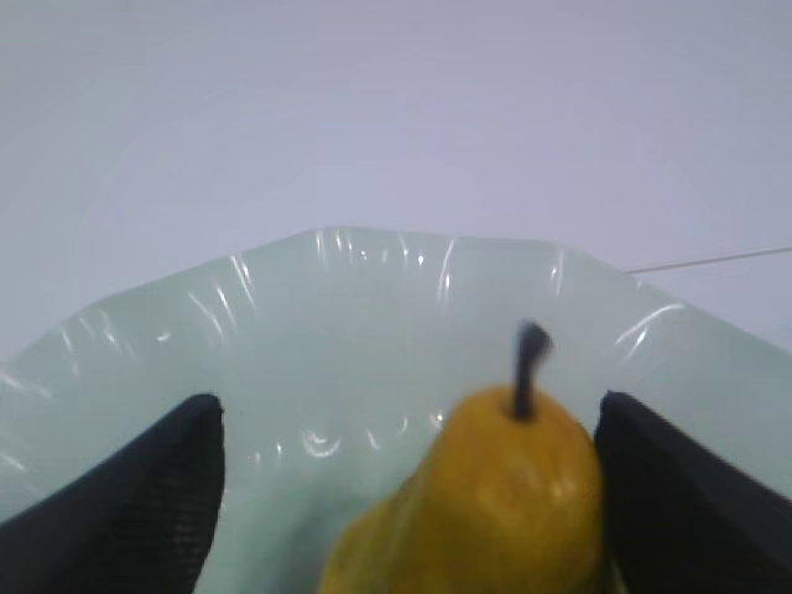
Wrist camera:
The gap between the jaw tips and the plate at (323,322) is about 0.07m.
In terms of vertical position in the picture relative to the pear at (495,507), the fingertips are further up.
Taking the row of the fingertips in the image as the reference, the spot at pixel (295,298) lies above it.
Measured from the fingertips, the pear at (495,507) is 0.04m away.
